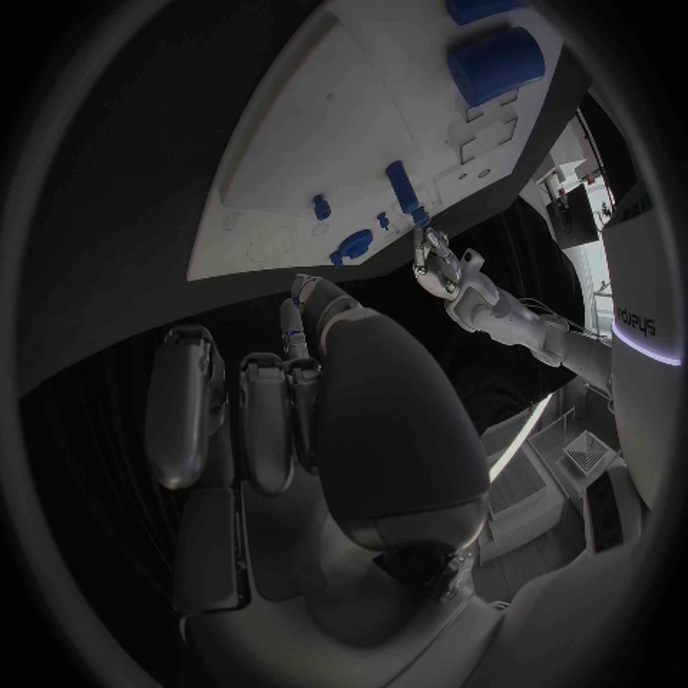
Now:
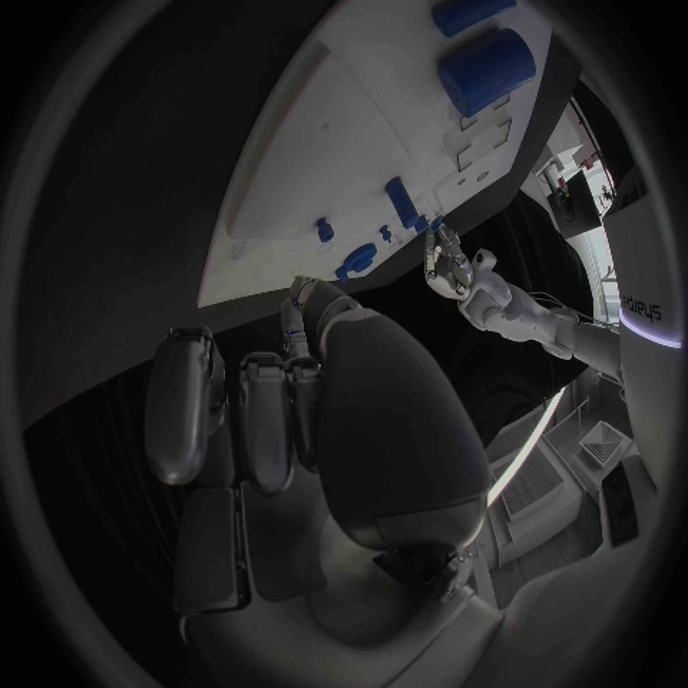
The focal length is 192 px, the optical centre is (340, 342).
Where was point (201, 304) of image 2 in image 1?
[191, 277]
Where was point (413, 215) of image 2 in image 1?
[413, 201]
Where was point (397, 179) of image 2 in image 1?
[399, 163]
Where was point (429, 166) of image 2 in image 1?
[431, 156]
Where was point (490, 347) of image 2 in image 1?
[479, 348]
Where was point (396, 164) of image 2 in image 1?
[399, 147]
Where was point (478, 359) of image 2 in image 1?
[467, 357]
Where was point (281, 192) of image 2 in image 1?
[279, 162]
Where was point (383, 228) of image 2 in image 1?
[381, 215]
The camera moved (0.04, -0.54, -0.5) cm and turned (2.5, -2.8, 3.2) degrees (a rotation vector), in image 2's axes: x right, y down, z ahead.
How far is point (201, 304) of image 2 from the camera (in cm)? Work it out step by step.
Match in image 1: (191, 277)
Lens distortion: too large to triangulate
Depth by eye ~ 18.2 cm
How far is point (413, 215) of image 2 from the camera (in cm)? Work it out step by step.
Match in image 1: (413, 201)
Lens distortion: too large to triangulate
Depth by eye ~ 14.4 cm
